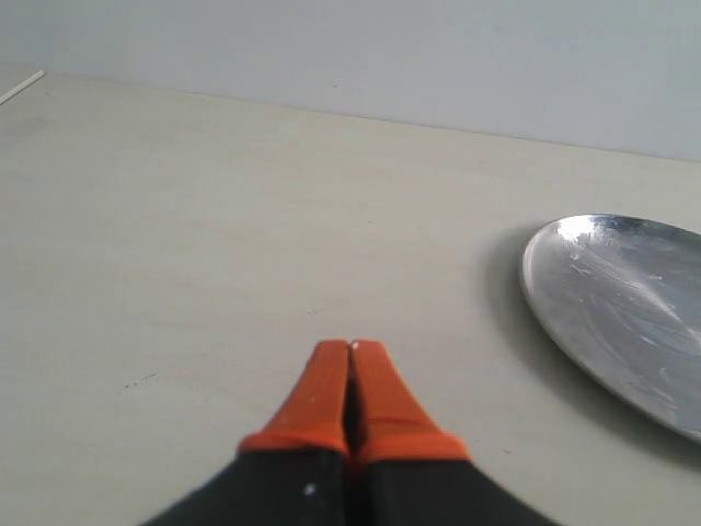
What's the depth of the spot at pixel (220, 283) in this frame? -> 38.2cm
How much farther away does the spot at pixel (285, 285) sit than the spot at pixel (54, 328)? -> 5.9cm
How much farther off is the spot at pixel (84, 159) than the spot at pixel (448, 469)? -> 42.0cm
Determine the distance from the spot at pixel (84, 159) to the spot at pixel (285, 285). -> 24.2cm
